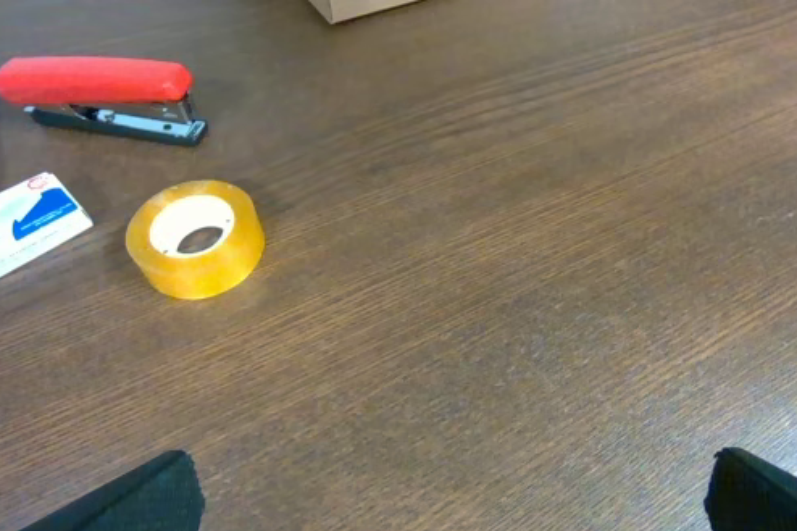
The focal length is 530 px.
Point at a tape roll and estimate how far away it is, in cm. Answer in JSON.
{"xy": [192, 257], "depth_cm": 22.0}
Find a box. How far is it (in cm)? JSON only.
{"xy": [28, 218], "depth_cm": 23.1}
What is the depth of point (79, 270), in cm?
23.6
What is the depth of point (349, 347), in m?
0.224
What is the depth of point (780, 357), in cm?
23.4
